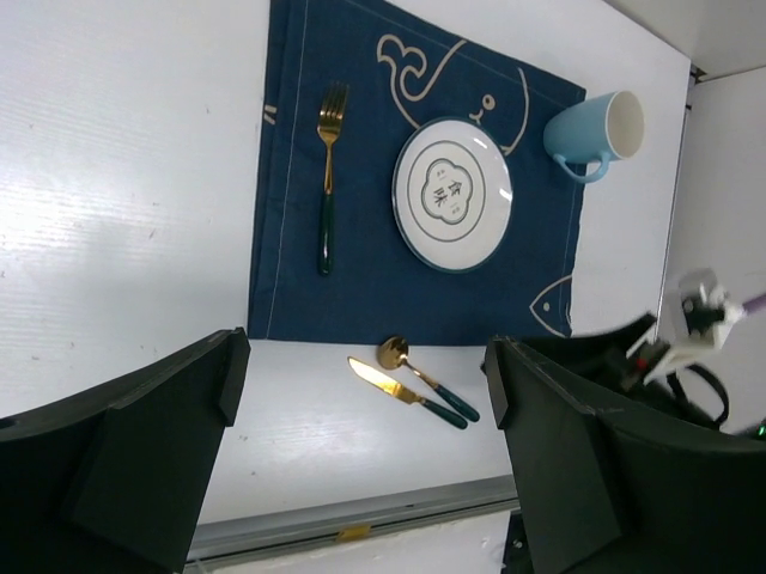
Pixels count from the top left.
Query: If the hand keeps moving straight where it points, how far until the fingertips are level with the gold fork in cm? A rough figure will do. Digits only.
Result: 31
Query: gap between jaw tips and the gold spoon in cm? A rough figure will do. Digits only.
Result: 44
Query: How far does the round white plate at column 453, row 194 lie from the point of view of this shot in cm? A rough figure will do. Digits only.
Result: 56
Query: fingertips to the gold knife, forward component along the tool axis only in cm? A rough figure will do. Digits only.
Result: 18
Query: Left of the end effector or right of it, where's the gold knife?
Result: right
Query: quick check: the round white plate left or right of the tool tip
Result: right
Query: side-to-side offset of the gold fork from fingertips
(in cm) A rough figure will do. Digits only. Positive means right.
Result: -5
